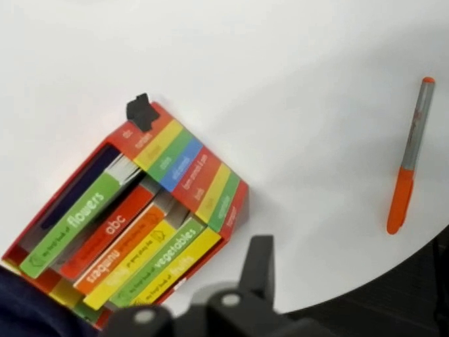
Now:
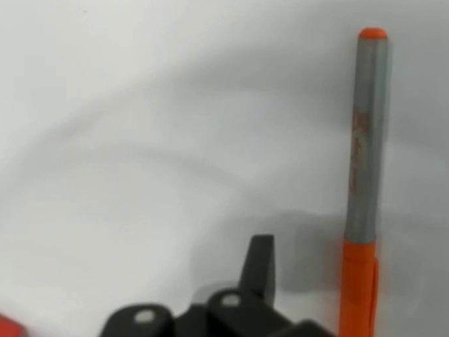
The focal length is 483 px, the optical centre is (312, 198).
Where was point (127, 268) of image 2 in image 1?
[300, 166]
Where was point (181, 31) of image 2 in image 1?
[349, 67]
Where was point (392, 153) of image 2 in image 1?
[428, 131]
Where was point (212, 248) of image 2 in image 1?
[339, 162]
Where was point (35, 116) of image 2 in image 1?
[282, 94]
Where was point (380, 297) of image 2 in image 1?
[411, 201]
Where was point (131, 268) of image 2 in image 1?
[302, 166]
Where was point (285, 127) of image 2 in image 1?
[383, 113]
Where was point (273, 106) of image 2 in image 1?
[380, 103]
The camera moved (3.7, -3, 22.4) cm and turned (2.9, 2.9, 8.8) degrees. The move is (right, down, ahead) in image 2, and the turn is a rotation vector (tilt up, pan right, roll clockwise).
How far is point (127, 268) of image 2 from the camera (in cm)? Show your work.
Match in image 1: (300, 166)
Lens distortion: small
Corrected for the turn = (300, 166) rotated by (-2.9, -2.9, -8.8) degrees = (273, 194)
Disparity in x = 273 − 127 = 146 px
Pixels from centre = 273 − 312 = -39 px
Depth = (focal length × move right − pixels from centre × move ahead) ÷ disparity = (483 × 3.7 − (-39) × 22.4) ÷ 146 = (1787.1 − (-873.6)) ÷ 146 = 2660.7 ÷ 146 = 18.2 cm
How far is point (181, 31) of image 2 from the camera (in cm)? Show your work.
Match in image 1: (349, 67)
Lens distortion: small
Corrected for the turn = (349, 67) rotated by (-2.9, -2.9, -8.8) degrees = (306, 91)
Disparity in x = 306 − 181 = 125 px
Pixels from centre = 306 − 312 = -6 px
Depth = (focal length × move right − pixels from centre × move ahead) ÷ disparity = (483 × 3.7 − (-6) × 22.4) ÷ 125 = (1787.1 − (-134.4)) ÷ 125 = 1921.5 ÷ 125 = 15.4 cm
